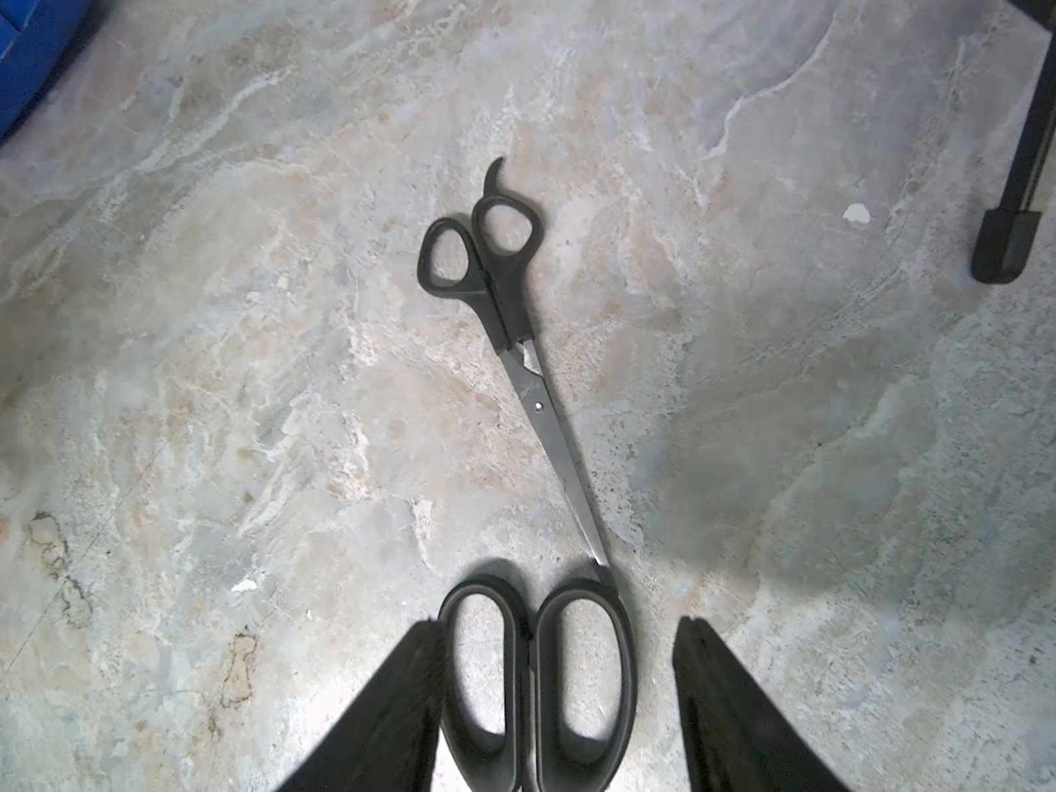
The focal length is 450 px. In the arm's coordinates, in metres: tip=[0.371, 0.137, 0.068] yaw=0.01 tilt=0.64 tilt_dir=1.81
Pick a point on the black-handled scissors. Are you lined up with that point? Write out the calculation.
Black-handled scissors: pixel (490, 757)
Where the gripper would land if lowered straight down: (580, 578)
Error right in the image ≈ -0.033 m
Error up in the image ≈ -0.058 m
Image right, in the arm's axes = (cos(yaw), sin(yaw)) = (cos(0.01), sin(0.01)) = (1.000, 0.010)
Image up, in the arm's axes = (-sin(yaw), cos(yaw)) = (-0.010, 1.000)
Move = error right × image right + error up × image up = -0.033 × (1.000, 0.010) + (-0.058) × (-0.010, 1.000) = (-0.032, -0.058) m
Goal = tip + move = (0.371, 0.137) + (-0.032, -0.058) = (0.339, 0.079) m
Length of the move = √((-0.032)² + (-0.058)²) = 0.066 m
Lined up (within 0.02 m)? 0.066 ≥ 0.02, so no
